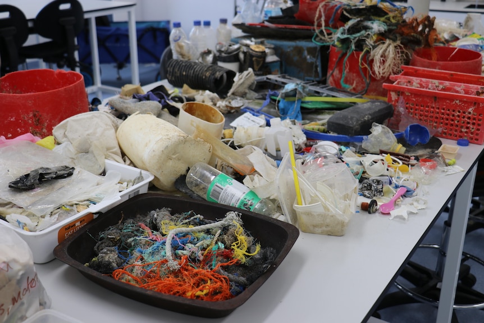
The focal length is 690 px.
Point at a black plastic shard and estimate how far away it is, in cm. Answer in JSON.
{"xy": [360, 118], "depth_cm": 159.0}
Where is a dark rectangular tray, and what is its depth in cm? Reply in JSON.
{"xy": [209, 210], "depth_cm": 126.5}
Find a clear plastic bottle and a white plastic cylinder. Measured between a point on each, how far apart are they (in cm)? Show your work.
Clear plastic bottle: pixel (225, 189), depth ≈ 130.0 cm
White plastic cylinder: pixel (160, 149), depth ≈ 132.0 cm
Difference across the image ≈ 14.6 cm
Depth difference = 132.0 − 130.0 = 2.0 cm
Distance = √(difference across the image² + depth difference²) = √(14.6² + 2.0²) = 14.7 cm
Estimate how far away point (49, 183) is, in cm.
126.6
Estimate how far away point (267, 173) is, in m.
1.373
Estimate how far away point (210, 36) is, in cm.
231.0
